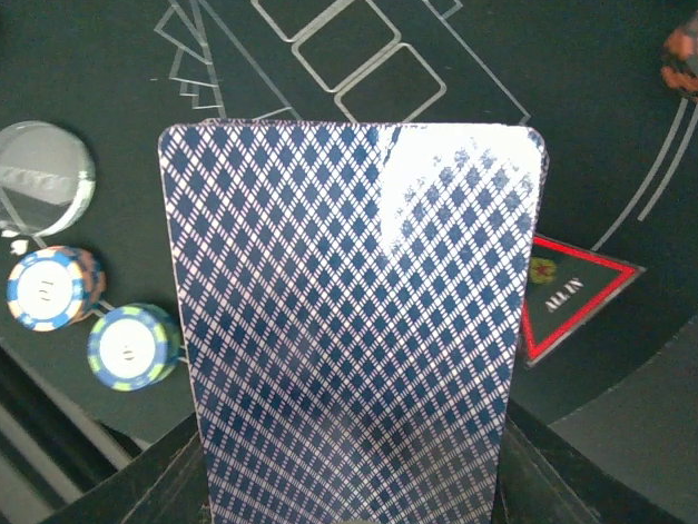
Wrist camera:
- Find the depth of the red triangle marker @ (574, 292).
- 193 mm
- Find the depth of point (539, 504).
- 63 mm
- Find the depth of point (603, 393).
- 201 mm
